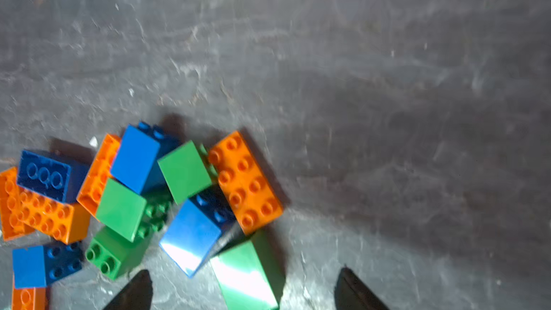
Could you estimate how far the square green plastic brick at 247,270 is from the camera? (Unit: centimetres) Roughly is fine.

14 cm

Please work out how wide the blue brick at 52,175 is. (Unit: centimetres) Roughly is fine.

4 cm

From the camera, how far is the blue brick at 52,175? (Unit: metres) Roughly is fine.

0.21 m

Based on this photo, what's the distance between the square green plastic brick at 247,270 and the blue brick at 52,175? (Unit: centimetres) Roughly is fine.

19 cm

